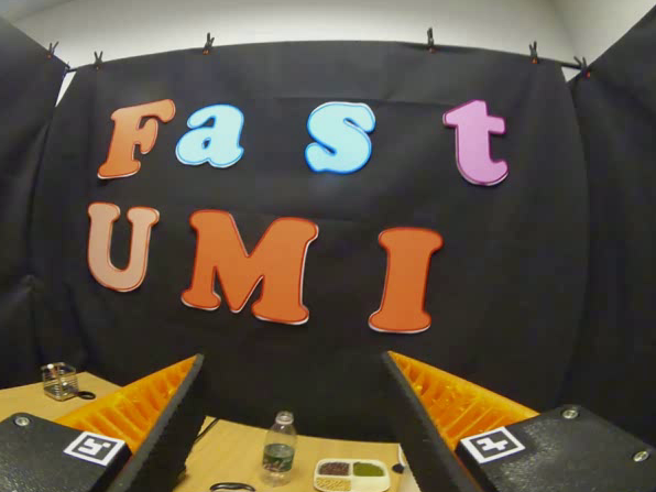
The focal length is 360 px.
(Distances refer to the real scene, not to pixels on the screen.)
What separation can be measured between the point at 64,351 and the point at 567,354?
141.2 centimetres

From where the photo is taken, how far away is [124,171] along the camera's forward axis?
876mm

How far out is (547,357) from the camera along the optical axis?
727mm

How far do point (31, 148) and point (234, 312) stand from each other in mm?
914

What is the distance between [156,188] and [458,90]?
0.797m

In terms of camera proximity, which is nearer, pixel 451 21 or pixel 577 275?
pixel 577 275

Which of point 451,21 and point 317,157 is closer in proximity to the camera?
point 317,157

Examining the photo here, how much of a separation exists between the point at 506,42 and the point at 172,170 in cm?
131.8

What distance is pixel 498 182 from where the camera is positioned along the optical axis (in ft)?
2.386

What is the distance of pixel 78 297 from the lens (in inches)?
35.13

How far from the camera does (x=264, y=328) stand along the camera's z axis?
2.690ft

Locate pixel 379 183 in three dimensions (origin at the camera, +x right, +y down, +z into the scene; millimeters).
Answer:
(112, -152, 764)

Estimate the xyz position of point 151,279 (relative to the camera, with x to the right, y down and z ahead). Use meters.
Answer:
(-0.455, 0.101, 0.861)

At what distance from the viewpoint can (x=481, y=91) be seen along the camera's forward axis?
2.373 feet

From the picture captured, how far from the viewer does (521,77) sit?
0.706 m

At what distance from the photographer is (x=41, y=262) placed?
2.780 ft

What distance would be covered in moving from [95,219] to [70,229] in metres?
0.109

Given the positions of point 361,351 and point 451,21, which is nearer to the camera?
point 361,351

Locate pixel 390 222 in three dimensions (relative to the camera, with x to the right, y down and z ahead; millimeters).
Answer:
(134, -56, 767)

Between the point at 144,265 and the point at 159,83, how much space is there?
59.9 centimetres

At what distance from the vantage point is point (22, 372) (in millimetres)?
794
